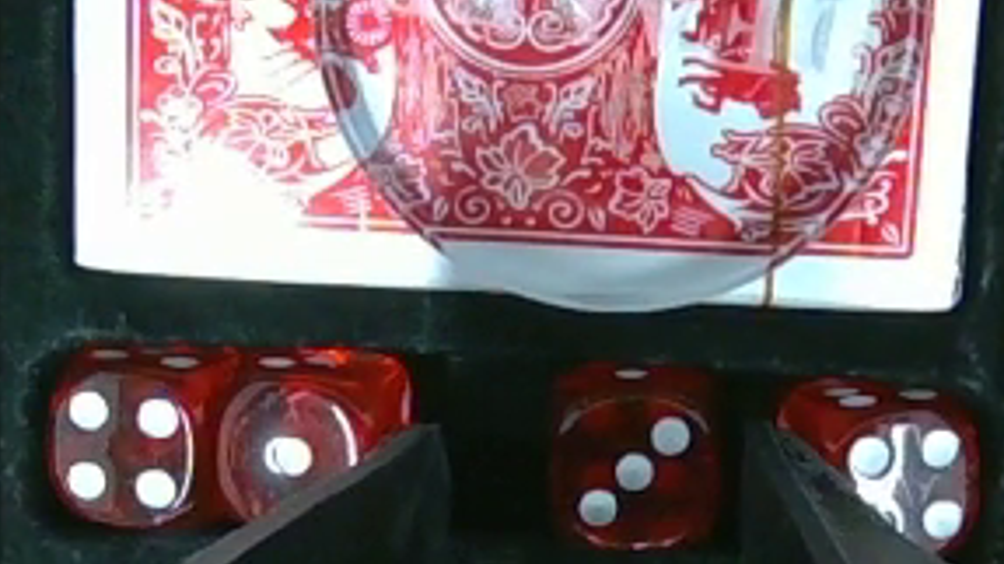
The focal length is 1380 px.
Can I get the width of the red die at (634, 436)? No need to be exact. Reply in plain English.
18 mm or so.
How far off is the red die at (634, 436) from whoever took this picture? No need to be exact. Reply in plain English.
About 145 mm from the camera.
